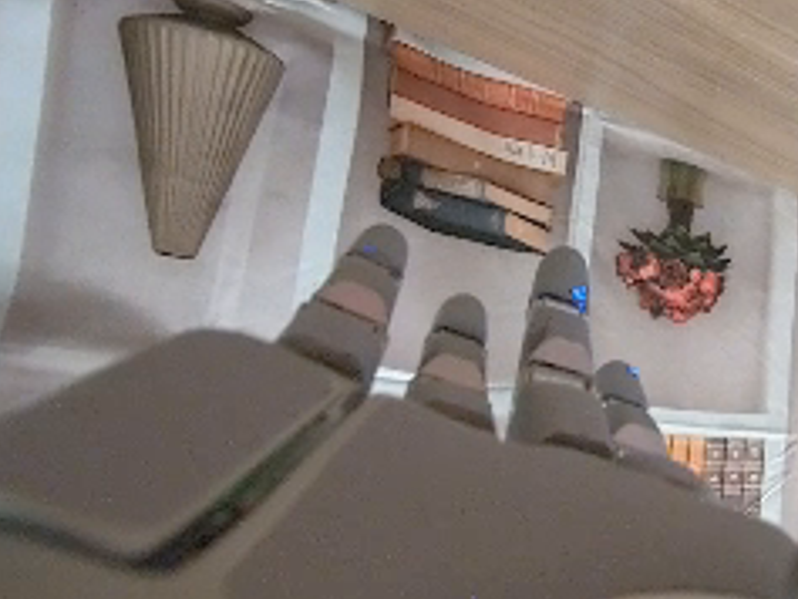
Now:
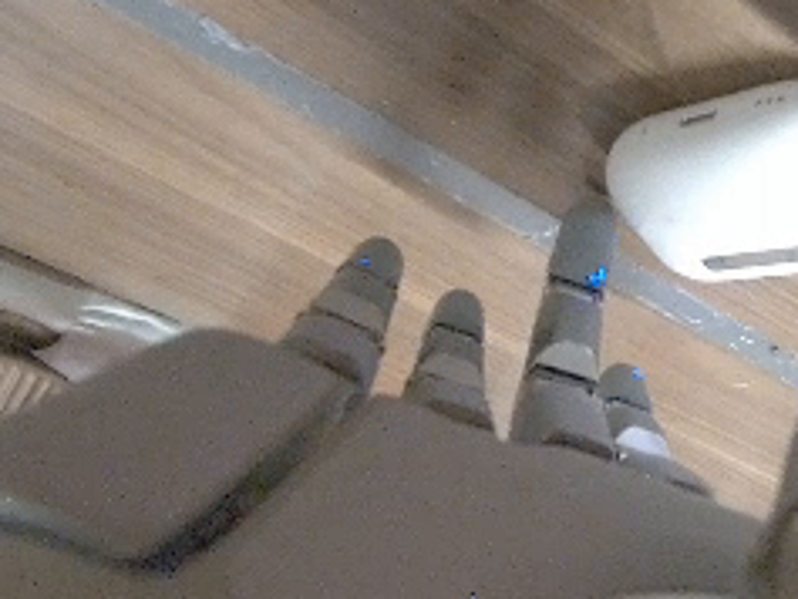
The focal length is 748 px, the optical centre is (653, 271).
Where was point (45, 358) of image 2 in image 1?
[248, 33]
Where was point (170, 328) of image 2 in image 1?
[332, 8]
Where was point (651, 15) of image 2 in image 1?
out of view
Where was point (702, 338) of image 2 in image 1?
out of view
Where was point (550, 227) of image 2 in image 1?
out of view
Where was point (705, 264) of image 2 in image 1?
out of view
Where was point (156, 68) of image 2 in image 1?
out of view
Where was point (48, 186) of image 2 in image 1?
out of view
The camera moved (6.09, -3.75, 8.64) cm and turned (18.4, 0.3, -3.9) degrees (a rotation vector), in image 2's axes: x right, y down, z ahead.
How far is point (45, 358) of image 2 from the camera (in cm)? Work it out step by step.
Same point in image 1: (248, 33)
Lens distortion: small, but non-square pixels can throw off triangulation
Depth by eye ≈ 35.5 cm
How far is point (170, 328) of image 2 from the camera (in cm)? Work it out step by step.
Same point in image 1: (332, 8)
Lens distortion: small, but non-square pixels can throw off triangulation
Depth by eye ≈ 39.6 cm
